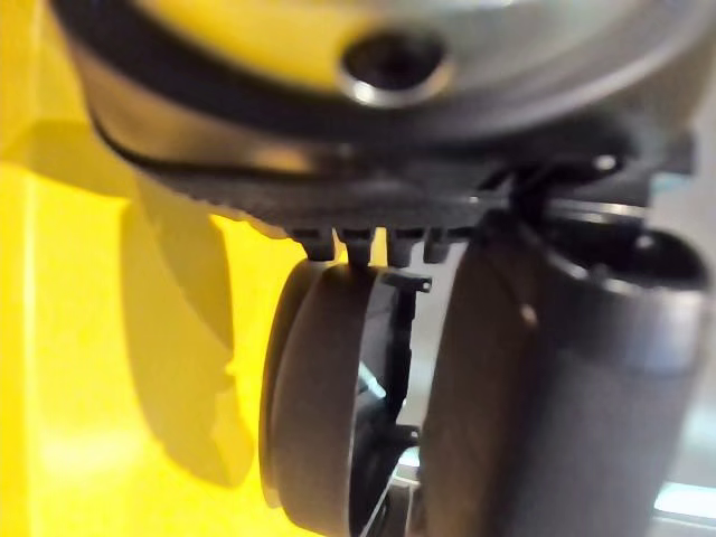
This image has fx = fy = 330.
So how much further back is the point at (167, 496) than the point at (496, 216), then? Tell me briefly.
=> Close to 38 millimetres.
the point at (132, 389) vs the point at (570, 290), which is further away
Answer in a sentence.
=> That's the point at (132, 389).
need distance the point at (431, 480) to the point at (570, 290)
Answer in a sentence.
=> I'd say 54 millimetres.
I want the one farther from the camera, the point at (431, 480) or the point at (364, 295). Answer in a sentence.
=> The farther one is the point at (364, 295).
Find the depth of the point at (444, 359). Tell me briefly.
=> About 71 millimetres from the camera.
